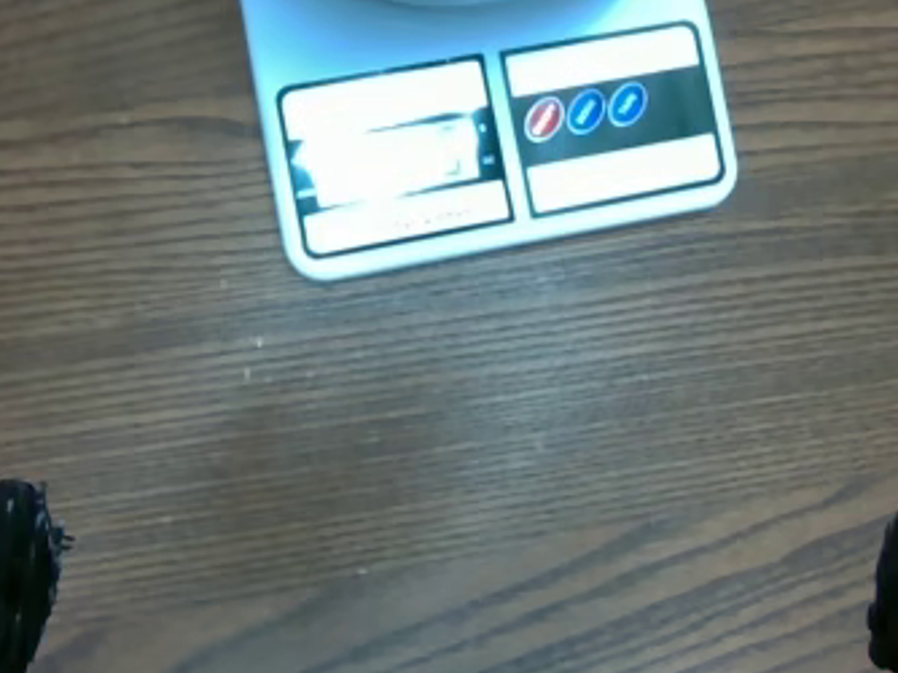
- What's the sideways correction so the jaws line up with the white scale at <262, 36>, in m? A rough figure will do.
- About 0.07 m to the left.
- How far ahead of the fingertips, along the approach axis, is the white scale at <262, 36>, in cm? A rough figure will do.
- Around 21 cm forward.
